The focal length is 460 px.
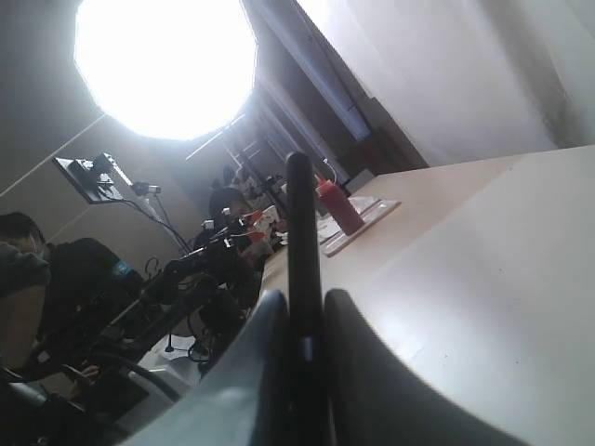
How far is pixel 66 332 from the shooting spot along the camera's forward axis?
177.4cm

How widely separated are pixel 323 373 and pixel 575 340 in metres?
0.337

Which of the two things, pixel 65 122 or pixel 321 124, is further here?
pixel 321 124

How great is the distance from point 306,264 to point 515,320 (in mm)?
386

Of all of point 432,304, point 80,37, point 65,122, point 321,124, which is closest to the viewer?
point 432,304

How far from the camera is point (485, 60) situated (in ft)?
3.379

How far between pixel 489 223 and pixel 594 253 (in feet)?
0.796

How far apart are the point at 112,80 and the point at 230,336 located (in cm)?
153.7

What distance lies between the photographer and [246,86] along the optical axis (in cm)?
232.3

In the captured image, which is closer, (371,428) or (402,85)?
(371,428)

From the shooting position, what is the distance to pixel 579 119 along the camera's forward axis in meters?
0.872

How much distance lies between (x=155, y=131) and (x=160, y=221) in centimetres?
94.9

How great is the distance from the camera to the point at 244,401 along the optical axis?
0.071m

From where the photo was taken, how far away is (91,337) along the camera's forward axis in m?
1.759

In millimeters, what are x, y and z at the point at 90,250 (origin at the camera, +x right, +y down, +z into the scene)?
(-876, 230, 1998)

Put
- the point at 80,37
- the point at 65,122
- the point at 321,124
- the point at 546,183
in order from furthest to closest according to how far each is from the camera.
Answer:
the point at 321,124 > the point at 65,122 > the point at 80,37 > the point at 546,183

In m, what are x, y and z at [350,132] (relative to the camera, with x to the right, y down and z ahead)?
(0.421, -0.482, 3.414)

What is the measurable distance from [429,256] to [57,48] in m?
3.136

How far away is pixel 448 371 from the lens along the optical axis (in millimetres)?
429

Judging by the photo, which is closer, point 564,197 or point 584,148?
point 564,197

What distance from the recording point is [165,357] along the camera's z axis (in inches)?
56.16

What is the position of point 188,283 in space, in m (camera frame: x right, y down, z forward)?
(-0.277, 0.228, 1.212)

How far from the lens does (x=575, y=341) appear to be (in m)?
0.353
